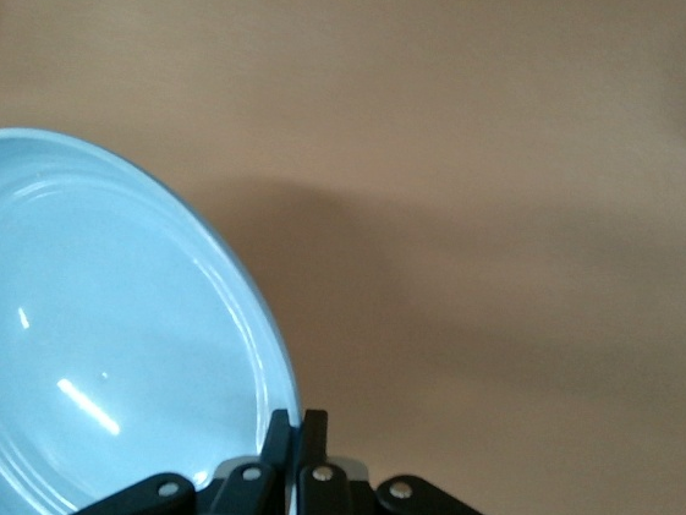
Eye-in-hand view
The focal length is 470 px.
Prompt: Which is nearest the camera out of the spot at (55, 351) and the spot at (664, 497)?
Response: spot at (55, 351)

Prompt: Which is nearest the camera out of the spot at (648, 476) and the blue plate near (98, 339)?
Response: blue plate near (98, 339)

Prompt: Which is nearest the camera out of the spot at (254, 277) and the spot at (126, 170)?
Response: spot at (126, 170)

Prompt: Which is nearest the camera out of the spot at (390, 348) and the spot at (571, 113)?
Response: spot at (571, 113)

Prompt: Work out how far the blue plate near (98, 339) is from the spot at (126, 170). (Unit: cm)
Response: 5.8

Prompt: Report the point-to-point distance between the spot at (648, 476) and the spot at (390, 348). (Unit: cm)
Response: 21.9

